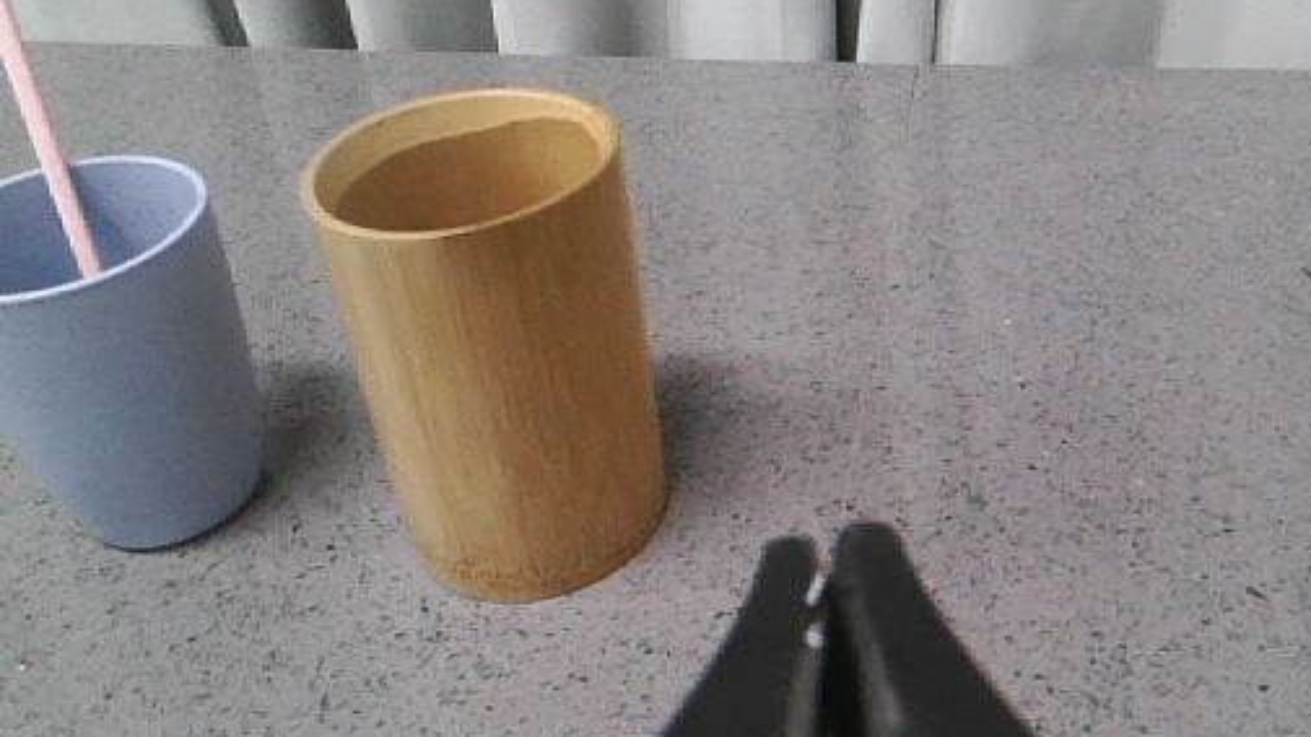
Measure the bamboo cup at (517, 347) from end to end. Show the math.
Physical size ≈ 14.6 cm
Opposite edges: (438, 96), (590, 579)
Size in pixels = √((590 - 438)² + (579 - 96)²) = 506 px
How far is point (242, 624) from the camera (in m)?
0.37
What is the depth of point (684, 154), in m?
0.60
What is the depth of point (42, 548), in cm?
40.1
